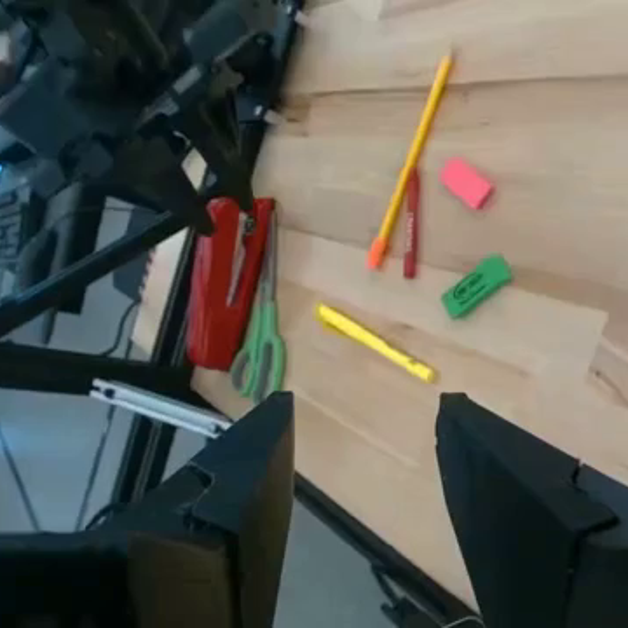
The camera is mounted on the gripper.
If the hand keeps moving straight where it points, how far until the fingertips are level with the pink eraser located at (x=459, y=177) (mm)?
~318 mm
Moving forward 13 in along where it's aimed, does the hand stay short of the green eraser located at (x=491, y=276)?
no
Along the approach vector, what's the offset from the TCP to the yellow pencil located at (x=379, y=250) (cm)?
~34.3 cm
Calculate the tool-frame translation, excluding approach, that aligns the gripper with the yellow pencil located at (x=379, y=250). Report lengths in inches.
right 1.5 in; down 2.0 in
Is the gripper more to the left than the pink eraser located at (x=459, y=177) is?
yes
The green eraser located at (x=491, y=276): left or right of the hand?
right
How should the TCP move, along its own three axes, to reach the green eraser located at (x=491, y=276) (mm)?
right 103 mm; down 49 mm; forward 261 mm
